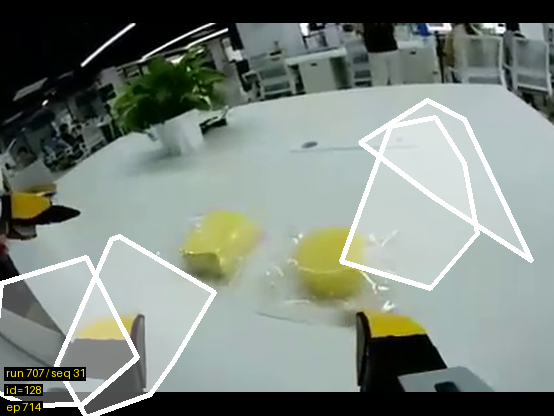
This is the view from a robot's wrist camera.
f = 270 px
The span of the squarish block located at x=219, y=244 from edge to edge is 3.4in.
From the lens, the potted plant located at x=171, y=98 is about 30.7in away.
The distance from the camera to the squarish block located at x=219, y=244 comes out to 13.7in.
